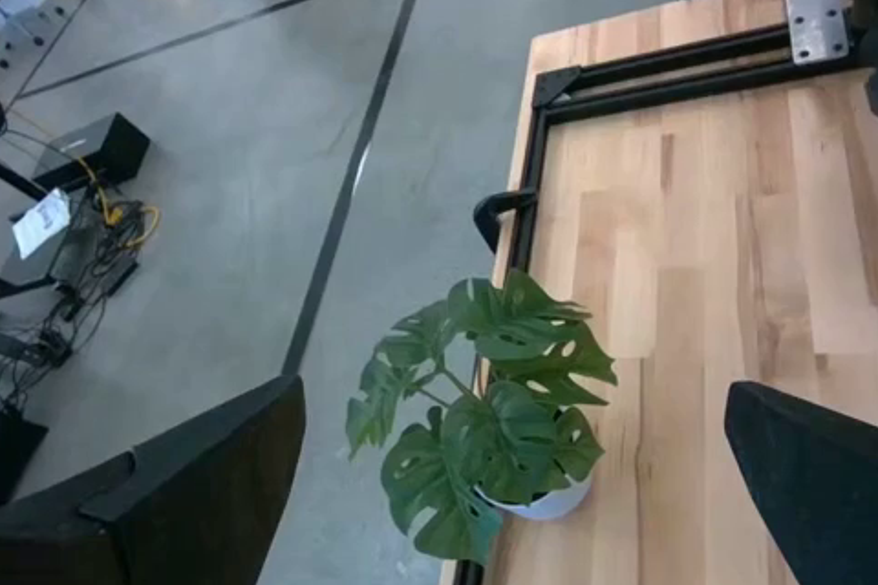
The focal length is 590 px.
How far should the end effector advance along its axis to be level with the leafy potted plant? 20.9 centimetres forward.
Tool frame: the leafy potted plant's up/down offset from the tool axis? Should be 15.4 centimetres down.
